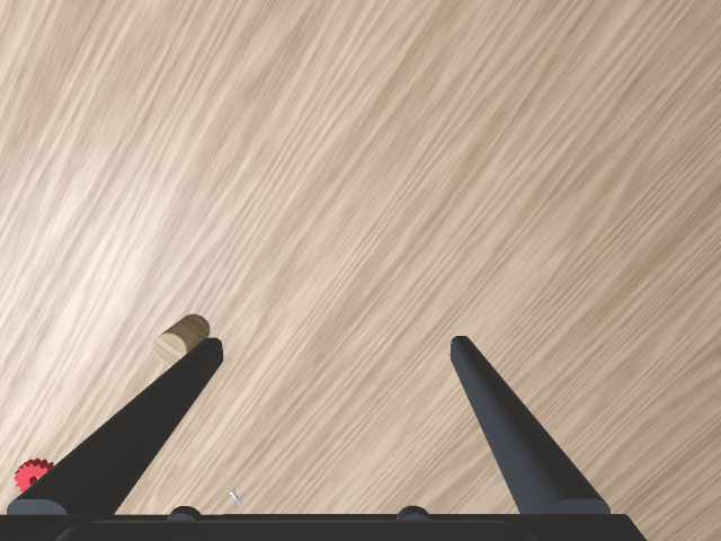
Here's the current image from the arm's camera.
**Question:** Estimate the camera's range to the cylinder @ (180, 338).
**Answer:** 27.5 centimetres

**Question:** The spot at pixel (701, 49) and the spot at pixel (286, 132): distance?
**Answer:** 31.3 centimetres

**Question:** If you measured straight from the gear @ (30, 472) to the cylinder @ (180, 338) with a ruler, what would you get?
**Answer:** 25.3 centimetres

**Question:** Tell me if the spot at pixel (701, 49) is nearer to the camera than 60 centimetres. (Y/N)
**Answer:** Y

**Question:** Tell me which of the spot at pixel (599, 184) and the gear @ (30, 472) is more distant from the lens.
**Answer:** the gear @ (30, 472)

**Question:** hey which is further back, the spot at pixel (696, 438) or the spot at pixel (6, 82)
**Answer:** the spot at pixel (696, 438)

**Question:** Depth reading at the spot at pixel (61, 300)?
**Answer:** 31.5 centimetres

